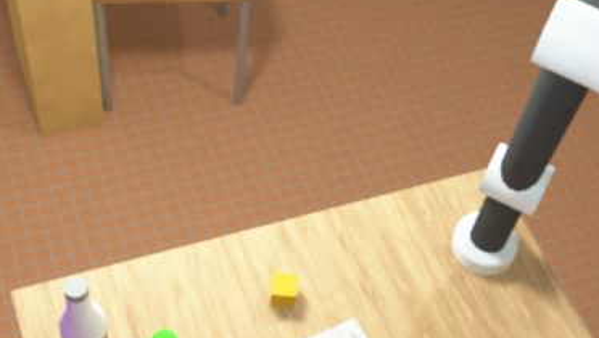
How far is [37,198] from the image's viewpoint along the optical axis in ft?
8.718

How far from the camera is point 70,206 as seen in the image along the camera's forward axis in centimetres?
265.2

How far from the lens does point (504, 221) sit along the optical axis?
1.459 meters

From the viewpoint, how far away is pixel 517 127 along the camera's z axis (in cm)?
126.5

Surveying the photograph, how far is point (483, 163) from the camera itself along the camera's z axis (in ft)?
9.502

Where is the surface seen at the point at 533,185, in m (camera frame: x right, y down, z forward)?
(0.347, 0.025, 1.378)

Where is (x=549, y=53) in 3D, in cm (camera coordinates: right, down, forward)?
(27.9, -12.9, 104.2)

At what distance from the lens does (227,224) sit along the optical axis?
2.667 meters

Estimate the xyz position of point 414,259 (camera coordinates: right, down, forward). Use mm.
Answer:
(191, 151, 1555)

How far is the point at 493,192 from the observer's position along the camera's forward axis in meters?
1.405

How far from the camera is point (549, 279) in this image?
155.8 centimetres

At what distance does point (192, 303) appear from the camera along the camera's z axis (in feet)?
4.815
